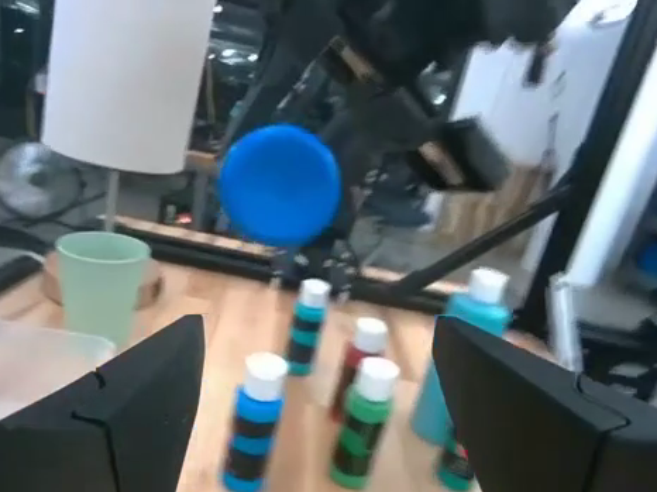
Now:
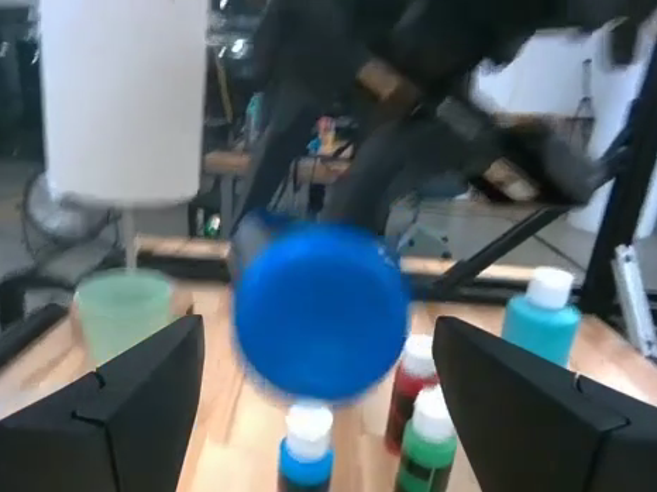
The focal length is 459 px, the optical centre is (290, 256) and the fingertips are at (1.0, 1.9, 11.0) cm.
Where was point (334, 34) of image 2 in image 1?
[324, 13]
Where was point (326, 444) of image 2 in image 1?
[278, 389]
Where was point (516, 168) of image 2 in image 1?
[449, 156]
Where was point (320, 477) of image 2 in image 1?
[270, 417]
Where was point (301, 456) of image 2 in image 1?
[254, 393]
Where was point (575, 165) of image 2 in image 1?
[491, 157]
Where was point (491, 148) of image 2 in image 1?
[431, 134]
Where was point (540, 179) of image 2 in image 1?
[465, 167]
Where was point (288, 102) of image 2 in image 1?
[280, 62]
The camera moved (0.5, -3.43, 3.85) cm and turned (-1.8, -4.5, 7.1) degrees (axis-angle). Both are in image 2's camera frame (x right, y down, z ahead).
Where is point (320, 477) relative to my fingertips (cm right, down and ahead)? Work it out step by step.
Match in image 1: (270, 417)
Lens distortion: small
Without the rotation = (270, 417) rotated by (1.8, 4.5, -7.1) degrees = (325, 400)
Shift in y = 400 − 477 = -77 px
Pixels from centre = 400 − 256 = 144 px
Depth = (focal length × move down − pixels from centre × move ahead) / shift = (459 × (-3.43) − 144 × 3.85) / (-77) = (-1574.37 − 554.4) / (-77) = -2128.77 / (-77) = 27.6 cm
Right of the camera = (x − centre x) × depth / focal length = (320 − 290) × 27.6 / 459 = 1.8 cm
Down from the camera = (y − centre y) × depth / focal length = (477 − 256) × 27.6 / 459 = 13.3 cm
From the fingertips = (right, down, depth) − fingertips = (1.8, 13.3, 27.6) − (1.0, 1.9, 11.0) = (0.8, 11.4, 16.6) cm
If I closed now, would that point be between the fingertips? no
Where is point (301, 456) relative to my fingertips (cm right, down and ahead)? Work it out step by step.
Match in image 1: (254, 393)
Lens distortion: small
Without the rotation = (254, 393) rotated by (1.8, 4.5, -7.1) degrees = (306, 378)
Shift in y = 378 − 456 = -78 px
Pixels from centre = 378 − 256 = 122 px
Depth = (focal length × move down − pixels from centre × move ahead) / shift = (459 × (-3.43) − 122 × 3.85) / (-78) = (-1574.37 − 469.7) / (-78) = -2044.07 / (-78) = 26.2 cm
Right of the camera = (x − centre x) × depth / focal length = (301 − 290) × 26.2 / 459 = 0.6 cm
Down from the camera = (y − centre y) × depth / focal length = (456 − 256) × 26.2 / 459 = 11.4 cm
From the fingertips = (right, down, depth) − fingertips = (0.6, 11.4, 26.2) − (1.0, 1.9, 11.0) = (-0.4, 9.5, 15.2) cm
If I closed now, would that point be between the fingertips? no
